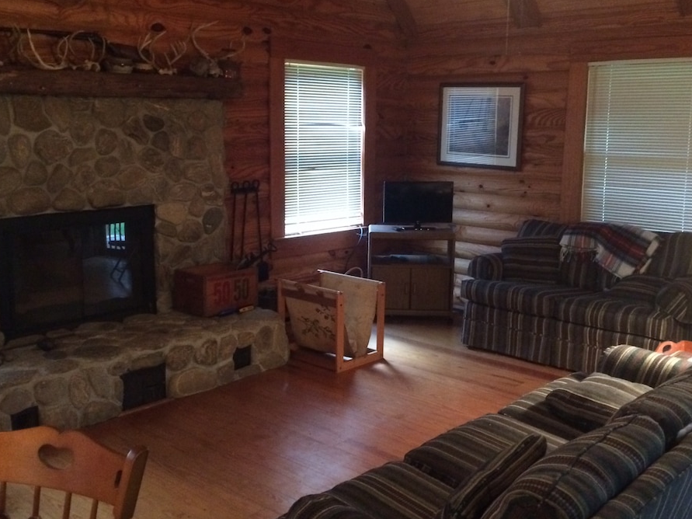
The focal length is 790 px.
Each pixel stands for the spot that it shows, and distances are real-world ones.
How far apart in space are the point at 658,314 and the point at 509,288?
3.18ft

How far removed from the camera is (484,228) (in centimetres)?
643

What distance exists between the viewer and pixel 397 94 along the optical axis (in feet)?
21.9

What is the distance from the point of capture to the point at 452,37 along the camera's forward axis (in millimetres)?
6385

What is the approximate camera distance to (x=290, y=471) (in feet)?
12.0

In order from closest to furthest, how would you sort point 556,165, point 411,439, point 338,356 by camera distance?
point 411,439 < point 338,356 < point 556,165

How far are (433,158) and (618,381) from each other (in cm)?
352

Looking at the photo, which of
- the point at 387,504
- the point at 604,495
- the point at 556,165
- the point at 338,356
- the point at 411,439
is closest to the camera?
the point at 604,495

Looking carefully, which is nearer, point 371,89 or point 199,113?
point 199,113

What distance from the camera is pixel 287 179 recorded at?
19.1 feet

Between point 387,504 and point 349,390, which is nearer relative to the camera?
point 387,504

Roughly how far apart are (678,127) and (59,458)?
4334 millimetres

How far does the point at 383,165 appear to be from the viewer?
666 cm

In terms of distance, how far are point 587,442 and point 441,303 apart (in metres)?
4.16

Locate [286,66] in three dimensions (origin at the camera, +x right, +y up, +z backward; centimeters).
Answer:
(-43, 140, -569)

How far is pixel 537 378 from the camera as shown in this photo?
16.3 feet

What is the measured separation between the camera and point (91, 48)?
4446 millimetres

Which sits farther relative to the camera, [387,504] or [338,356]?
[338,356]

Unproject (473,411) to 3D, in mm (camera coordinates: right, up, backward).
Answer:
(703, -837, -4417)

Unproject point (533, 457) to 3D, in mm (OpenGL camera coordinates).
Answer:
(484, -509, -2067)

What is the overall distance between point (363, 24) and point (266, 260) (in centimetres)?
206

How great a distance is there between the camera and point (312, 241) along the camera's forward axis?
237 inches

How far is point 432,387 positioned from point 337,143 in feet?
7.47
